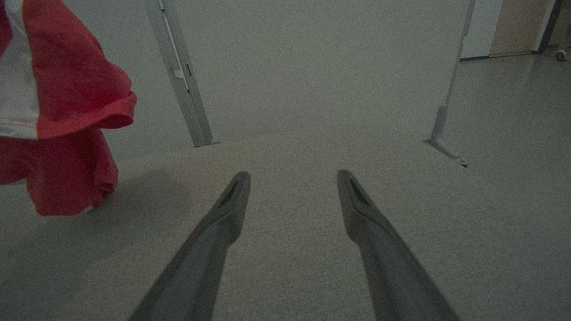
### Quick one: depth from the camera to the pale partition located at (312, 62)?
~73.8 cm.

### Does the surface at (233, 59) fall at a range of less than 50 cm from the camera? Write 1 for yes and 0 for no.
0

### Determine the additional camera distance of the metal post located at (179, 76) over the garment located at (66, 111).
~49.4 cm.

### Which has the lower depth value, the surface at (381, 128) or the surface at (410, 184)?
The surface at (410, 184).

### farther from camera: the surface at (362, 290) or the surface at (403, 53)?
The surface at (403, 53).

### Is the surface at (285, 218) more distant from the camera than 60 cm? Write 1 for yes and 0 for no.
0

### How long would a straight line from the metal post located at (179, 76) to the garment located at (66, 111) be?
~55.8 cm.

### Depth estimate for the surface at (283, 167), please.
~35.8 cm.

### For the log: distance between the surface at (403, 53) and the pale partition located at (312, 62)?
~33.3 cm.

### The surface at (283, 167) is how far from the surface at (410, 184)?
~18.4 cm.

